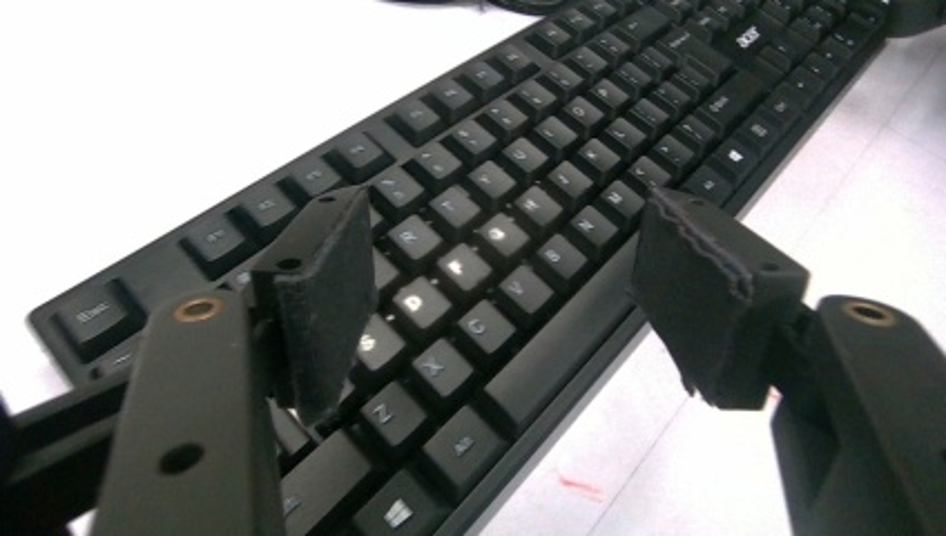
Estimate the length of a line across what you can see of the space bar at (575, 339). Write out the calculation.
Physical span ≈ 1.5 cm
Endpoints: (554, 320), (590, 353)
Span in pixels = √((590 - 554)² + (353 - 320)²) = 49 px
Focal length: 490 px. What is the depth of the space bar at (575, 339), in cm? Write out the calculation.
Distance = focal length × physical span / span in pixels = 490 × 1.5 / 49 = 15.0 cm
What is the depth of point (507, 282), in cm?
15.6
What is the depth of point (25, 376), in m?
0.142
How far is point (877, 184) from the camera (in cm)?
23.3
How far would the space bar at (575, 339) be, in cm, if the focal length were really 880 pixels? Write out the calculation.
Distance = focal length × physical span / span in pixels = 880 × 1.5 / 49 = 26.9 cm
